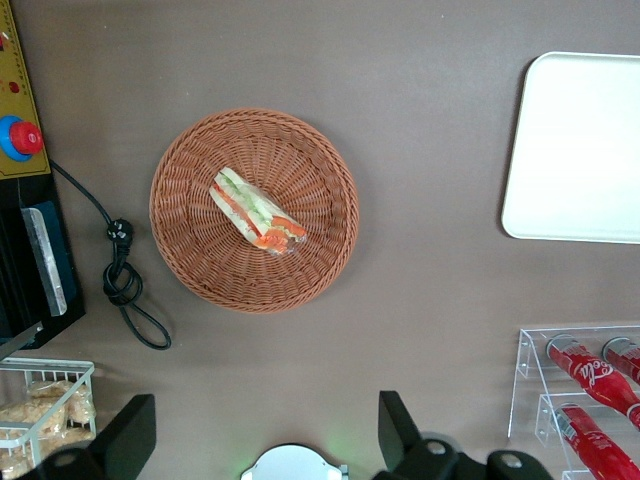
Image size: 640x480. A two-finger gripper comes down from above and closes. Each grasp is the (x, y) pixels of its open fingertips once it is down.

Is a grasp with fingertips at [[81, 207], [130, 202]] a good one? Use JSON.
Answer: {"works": false, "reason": "misses"}

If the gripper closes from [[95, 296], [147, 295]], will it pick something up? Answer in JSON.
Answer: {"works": false, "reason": "off_balance"}

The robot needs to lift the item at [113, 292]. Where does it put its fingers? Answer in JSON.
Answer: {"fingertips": [[102, 265], [154, 277]]}

